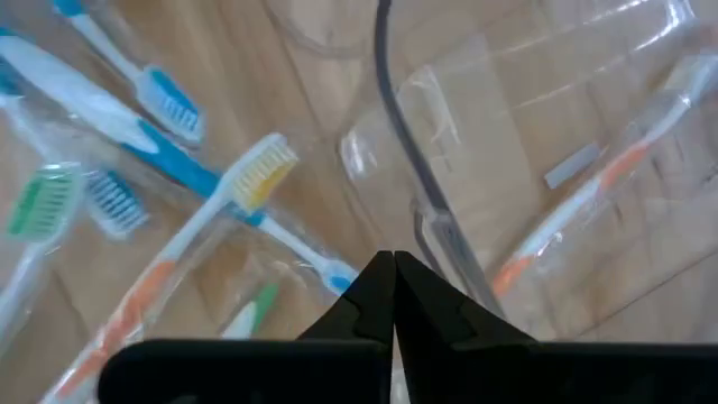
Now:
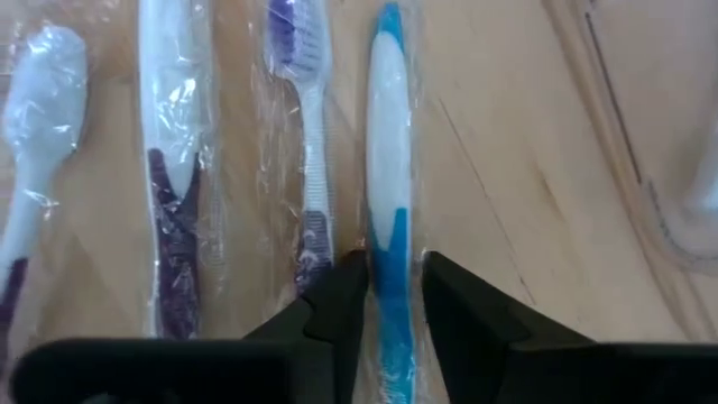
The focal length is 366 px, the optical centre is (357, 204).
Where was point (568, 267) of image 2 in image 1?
out of view
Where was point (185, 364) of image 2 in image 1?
on the gripper
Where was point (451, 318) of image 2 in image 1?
on the gripper
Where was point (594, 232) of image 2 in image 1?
out of view
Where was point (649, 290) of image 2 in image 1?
out of view
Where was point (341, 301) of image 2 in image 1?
on the gripper
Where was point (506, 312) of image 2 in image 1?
on the gripper
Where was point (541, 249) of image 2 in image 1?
out of view
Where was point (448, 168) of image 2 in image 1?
out of view
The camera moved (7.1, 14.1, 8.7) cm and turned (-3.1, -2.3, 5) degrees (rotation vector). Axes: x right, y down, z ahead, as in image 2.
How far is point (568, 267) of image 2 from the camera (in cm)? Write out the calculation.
In image 1: out of view, so can't triangulate
Estimated depth ≈ 11.9 cm
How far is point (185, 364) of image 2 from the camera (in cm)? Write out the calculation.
In image 1: it moves with the camera, so can't triangulate
Estimated depth ≈ 3.6 cm
